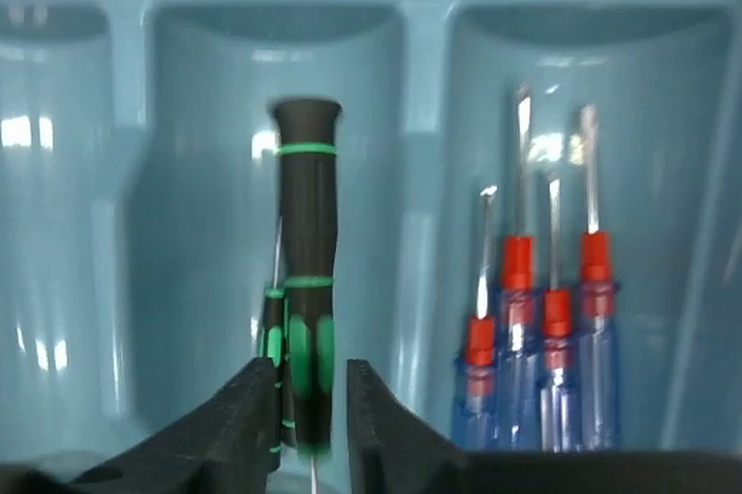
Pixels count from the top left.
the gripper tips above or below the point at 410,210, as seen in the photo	below
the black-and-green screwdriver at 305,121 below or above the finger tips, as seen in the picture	above
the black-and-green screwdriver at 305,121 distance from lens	12.2 centimeters
